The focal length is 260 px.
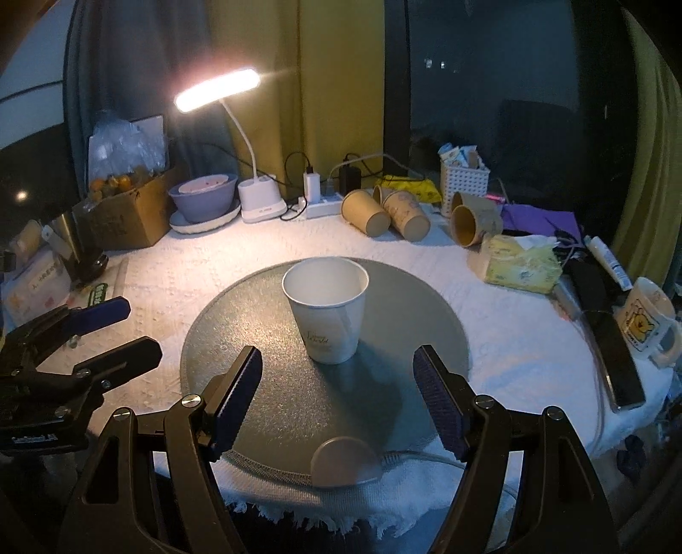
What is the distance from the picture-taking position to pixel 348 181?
53.6cm

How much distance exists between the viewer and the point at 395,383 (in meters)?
0.221

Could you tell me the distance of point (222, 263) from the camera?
0.404 meters

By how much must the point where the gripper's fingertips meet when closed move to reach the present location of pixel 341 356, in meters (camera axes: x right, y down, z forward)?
(0.003, 0.034, 0.107)

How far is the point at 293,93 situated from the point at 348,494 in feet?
2.122

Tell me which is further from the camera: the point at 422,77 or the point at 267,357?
the point at 422,77

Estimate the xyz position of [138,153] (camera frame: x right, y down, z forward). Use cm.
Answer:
(-46.7, -29.8, 43.1)

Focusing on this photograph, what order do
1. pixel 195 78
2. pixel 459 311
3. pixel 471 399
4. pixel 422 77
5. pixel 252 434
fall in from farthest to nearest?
pixel 422 77 > pixel 195 78 > pixel 459 311 > pixel 252 434 > pixel 471 399

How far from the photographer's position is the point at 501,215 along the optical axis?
17.82 inches

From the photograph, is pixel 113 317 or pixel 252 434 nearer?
pixel 113 317

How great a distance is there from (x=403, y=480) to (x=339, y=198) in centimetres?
52.4

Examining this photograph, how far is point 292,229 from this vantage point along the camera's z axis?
0.502 meters

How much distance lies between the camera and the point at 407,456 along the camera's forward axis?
0.163m

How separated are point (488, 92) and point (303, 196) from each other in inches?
23.56

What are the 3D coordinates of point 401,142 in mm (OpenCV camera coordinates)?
(157, -335, 563)

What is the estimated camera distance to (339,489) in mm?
147

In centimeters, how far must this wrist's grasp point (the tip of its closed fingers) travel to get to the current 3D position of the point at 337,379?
11.3

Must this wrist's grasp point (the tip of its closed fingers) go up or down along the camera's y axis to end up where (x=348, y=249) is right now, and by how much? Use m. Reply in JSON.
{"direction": "up", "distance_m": 0.087}

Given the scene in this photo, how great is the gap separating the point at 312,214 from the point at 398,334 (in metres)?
0.351

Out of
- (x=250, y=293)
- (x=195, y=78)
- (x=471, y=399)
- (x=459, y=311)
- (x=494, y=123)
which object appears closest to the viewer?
(x=471, y=399)

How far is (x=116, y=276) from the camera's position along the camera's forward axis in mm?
368

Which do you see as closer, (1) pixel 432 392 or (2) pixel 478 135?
(1) pixel 432 392

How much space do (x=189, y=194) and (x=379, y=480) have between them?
553 millimetres

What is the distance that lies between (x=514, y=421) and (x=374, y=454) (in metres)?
0.130

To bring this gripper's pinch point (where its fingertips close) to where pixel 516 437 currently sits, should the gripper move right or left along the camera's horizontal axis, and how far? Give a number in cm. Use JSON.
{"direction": "right", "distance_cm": 5.5}

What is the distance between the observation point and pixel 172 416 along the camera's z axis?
63mm

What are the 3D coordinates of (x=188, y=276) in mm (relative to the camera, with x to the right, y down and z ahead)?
(-240, -5, 375)
